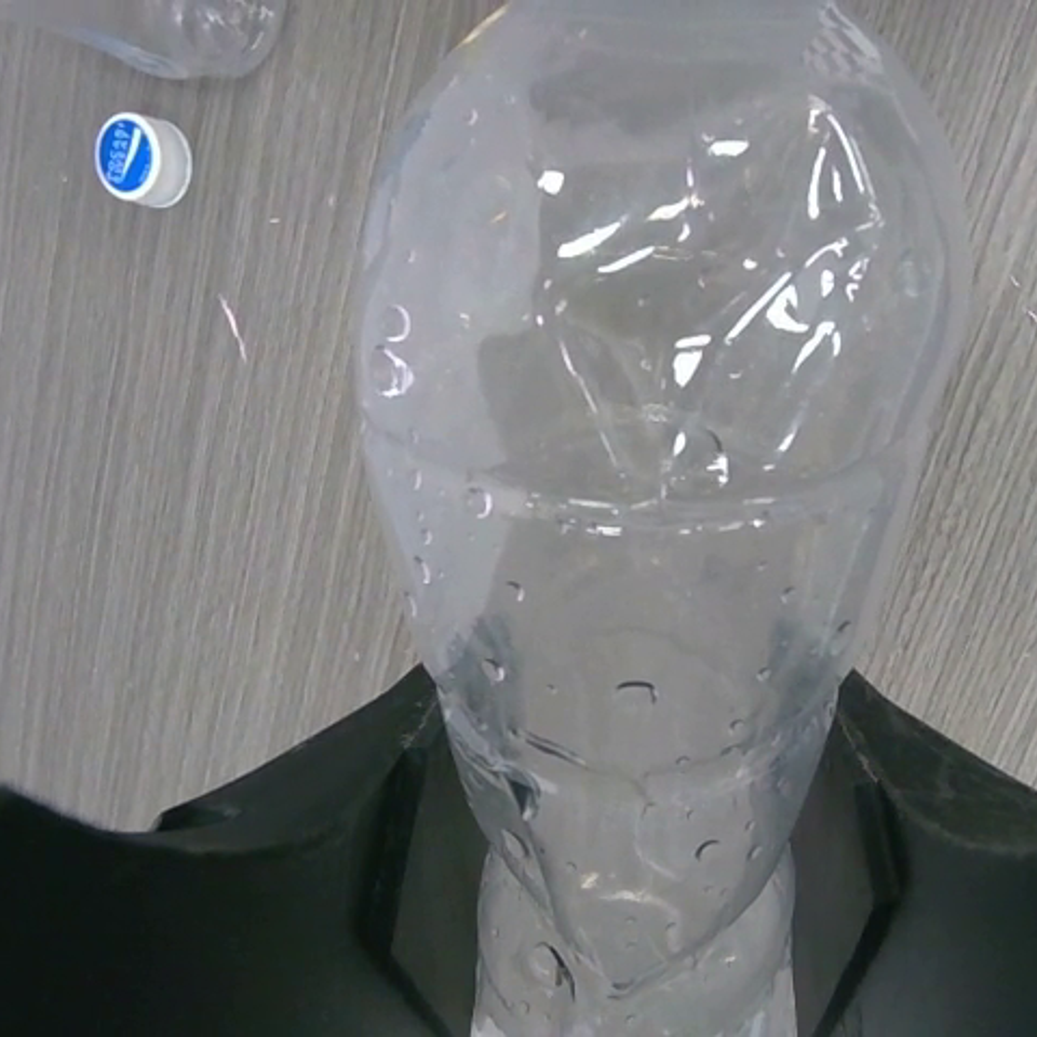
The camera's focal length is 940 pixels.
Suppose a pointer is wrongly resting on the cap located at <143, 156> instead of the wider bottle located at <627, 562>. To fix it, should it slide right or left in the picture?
right
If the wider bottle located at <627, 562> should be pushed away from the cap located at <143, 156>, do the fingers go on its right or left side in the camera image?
left
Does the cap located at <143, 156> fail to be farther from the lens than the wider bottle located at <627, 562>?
no
